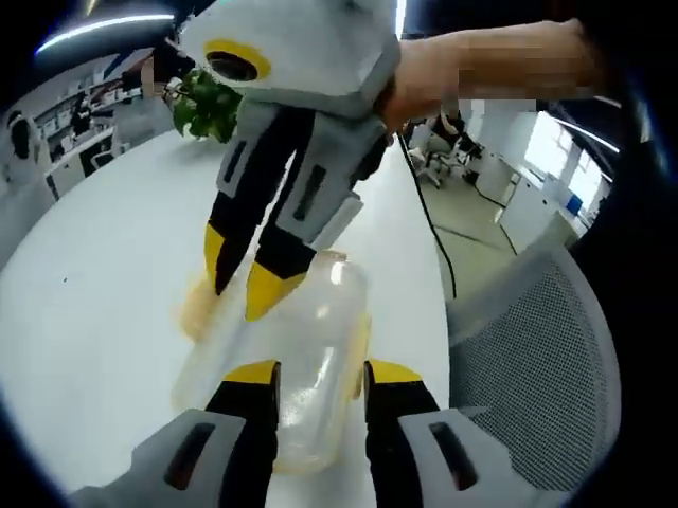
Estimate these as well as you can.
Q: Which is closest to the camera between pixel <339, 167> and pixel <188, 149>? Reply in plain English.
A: That would be pixel <339, 167>.
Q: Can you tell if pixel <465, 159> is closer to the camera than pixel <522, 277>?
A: No
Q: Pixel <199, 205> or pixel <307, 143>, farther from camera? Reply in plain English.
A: That would be pixel <199, 205>.
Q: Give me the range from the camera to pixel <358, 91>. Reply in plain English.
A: 61 millimetres from the camera.
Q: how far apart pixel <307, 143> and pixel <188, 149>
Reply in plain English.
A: Somewhere around 733 millimetres.
